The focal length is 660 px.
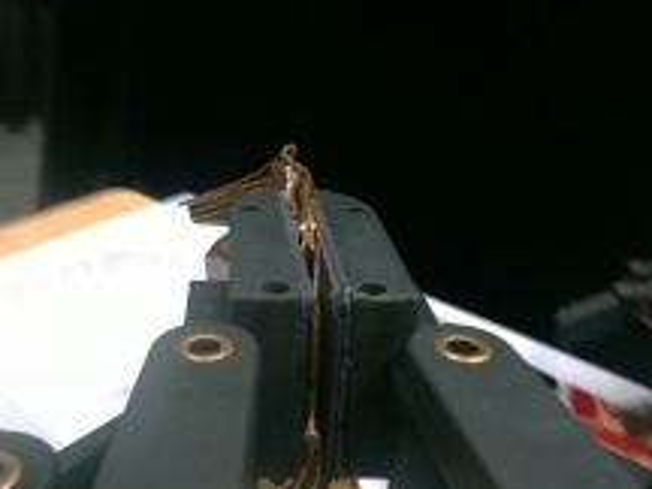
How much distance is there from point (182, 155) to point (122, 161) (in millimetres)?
188

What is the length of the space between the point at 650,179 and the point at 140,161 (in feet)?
3.35

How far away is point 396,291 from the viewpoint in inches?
3.38

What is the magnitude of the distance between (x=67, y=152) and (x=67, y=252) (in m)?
1.02

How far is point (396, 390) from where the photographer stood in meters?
0.08

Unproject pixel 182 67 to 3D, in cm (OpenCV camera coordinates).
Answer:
(-29.5, -36.0, 132.4)

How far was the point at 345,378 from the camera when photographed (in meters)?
0.09

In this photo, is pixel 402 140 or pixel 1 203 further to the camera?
pixel 1 203

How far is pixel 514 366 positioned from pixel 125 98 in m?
1.42

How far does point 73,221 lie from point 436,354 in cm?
58.1

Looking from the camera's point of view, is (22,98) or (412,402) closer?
(412,402)

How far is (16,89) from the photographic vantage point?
2455mm

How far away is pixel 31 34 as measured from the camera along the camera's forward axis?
2.41 metres

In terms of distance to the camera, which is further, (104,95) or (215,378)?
(104,95)

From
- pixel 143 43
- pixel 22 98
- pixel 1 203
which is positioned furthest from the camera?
pixel 22 98

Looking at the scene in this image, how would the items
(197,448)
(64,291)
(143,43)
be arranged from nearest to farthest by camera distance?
(197,448) < (64,291) < (143,43)

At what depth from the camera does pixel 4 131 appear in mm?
2522

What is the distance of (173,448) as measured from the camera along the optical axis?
59 mm

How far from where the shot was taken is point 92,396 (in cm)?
37.1

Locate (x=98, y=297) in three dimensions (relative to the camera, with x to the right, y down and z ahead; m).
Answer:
(-0.168, 0.039, 0.467)

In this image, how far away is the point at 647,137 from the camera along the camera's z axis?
0.82 meters

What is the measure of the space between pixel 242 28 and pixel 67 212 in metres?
0.69

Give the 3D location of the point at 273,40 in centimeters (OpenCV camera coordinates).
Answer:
(-9.6, -35.7, 115.8)
